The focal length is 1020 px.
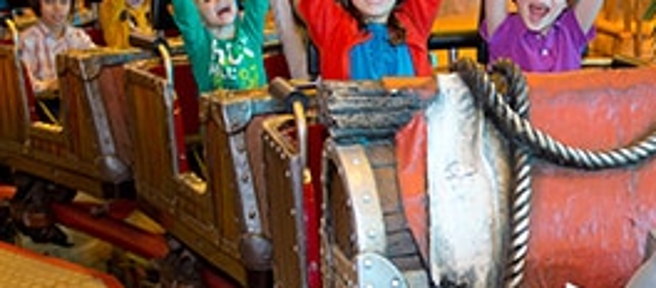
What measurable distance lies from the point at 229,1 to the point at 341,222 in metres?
2.18

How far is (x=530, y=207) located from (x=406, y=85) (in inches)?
14.7

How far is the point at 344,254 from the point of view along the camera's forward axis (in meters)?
2.17

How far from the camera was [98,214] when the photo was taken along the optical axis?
5.42m

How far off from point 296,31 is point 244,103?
505mm

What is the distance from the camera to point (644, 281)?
166 cm

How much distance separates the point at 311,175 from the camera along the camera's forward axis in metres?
2.71

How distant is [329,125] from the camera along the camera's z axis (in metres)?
2.13

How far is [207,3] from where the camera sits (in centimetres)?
416

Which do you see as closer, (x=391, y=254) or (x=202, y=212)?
(x=391, y=254)

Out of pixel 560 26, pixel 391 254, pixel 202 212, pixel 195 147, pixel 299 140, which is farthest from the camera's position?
pixel 195 147

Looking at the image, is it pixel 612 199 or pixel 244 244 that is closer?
pixel 612 199

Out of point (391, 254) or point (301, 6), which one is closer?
point (391, 254)

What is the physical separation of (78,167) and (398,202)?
3.25 meters

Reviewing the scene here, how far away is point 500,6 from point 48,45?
272cm

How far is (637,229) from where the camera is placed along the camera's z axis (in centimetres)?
211

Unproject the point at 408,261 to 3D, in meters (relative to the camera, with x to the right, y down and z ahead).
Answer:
(0.17, 0.24, 2.08)

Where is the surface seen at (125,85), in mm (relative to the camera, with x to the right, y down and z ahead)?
(-879, -259, 4622)

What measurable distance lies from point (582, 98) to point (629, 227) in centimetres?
31

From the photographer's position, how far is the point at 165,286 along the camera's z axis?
454cm

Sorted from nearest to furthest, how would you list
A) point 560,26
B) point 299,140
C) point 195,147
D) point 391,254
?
point 391,254, point 299,140, point 560,26, point 195,147

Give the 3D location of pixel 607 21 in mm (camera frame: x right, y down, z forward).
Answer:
(3123, -1376, 11098)

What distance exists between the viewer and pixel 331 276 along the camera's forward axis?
231cm
